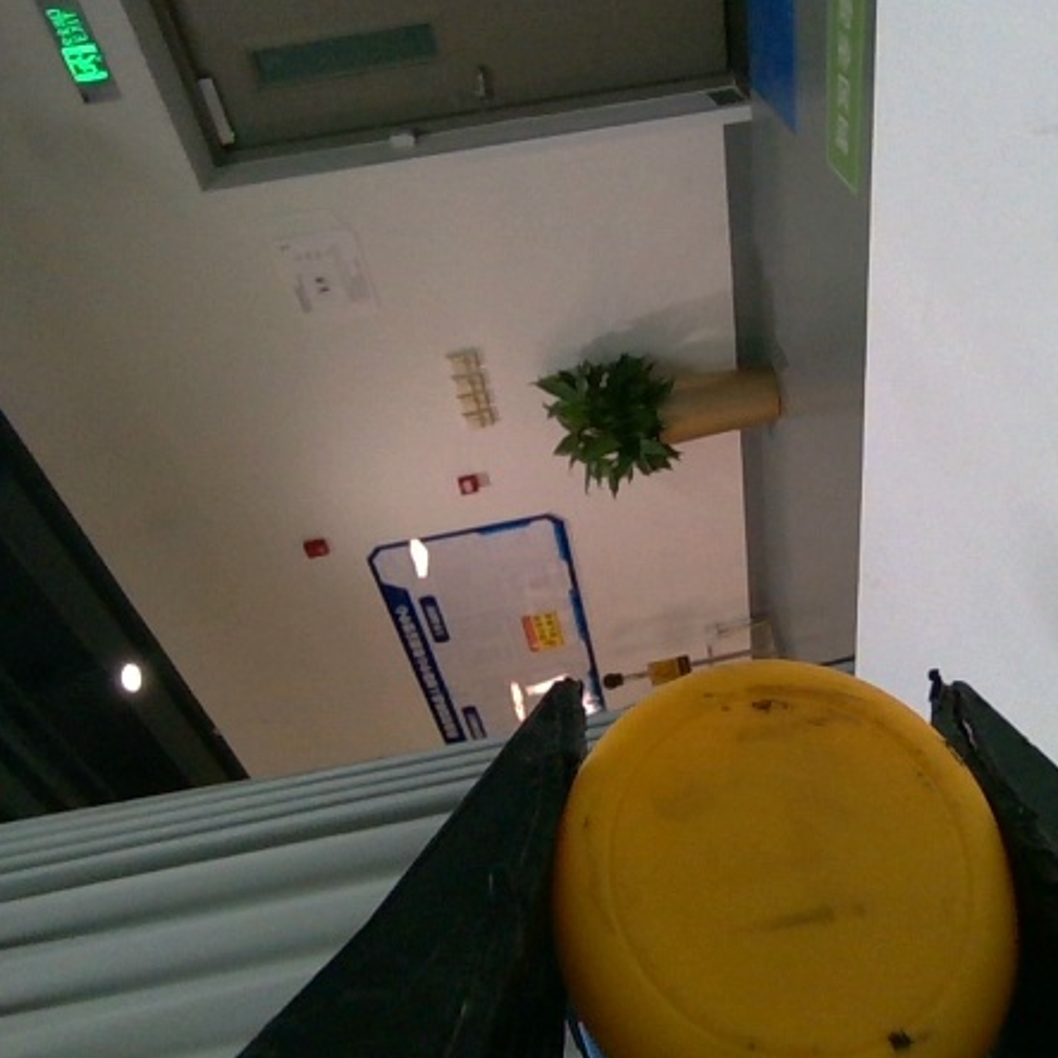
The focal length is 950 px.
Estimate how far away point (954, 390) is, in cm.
34.9
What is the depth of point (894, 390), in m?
0.412
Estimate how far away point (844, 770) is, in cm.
7.6
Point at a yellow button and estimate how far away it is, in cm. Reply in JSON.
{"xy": [786, 884], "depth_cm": 7.1}
